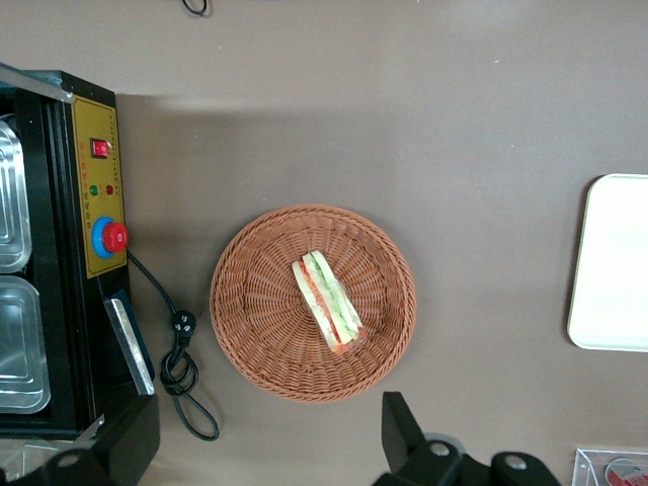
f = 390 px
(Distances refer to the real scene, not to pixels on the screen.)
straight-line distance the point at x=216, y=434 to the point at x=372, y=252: 40 cm.
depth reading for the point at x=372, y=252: 57 cm.
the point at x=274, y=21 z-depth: 55 cm.
